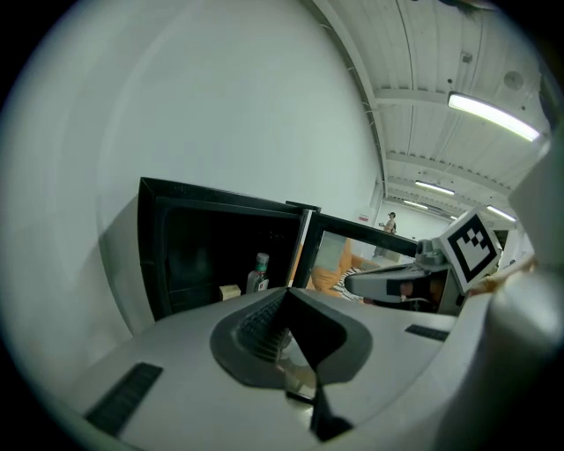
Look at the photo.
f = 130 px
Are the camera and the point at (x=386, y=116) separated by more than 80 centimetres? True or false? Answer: True
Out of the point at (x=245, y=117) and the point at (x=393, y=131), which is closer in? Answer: The point at (x=245, y=117)
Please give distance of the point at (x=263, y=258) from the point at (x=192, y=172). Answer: Roughly 40 centimetres
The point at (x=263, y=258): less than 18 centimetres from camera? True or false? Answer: False
